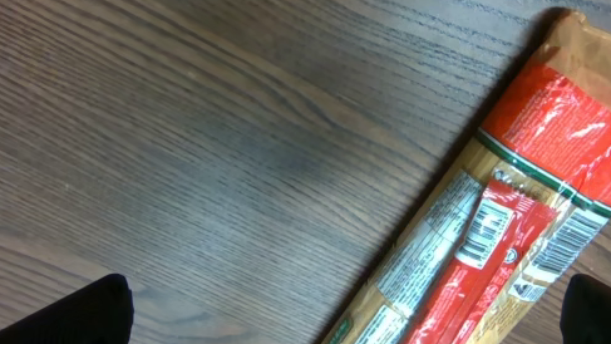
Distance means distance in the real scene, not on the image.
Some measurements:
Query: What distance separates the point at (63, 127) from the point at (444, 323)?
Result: 227 millimetres
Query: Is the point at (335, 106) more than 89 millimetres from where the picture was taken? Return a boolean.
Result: true
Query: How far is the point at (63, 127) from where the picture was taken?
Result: 230 millimetres
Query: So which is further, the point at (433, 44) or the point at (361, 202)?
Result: the point at (361, 202)
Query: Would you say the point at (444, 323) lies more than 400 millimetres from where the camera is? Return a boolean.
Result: false
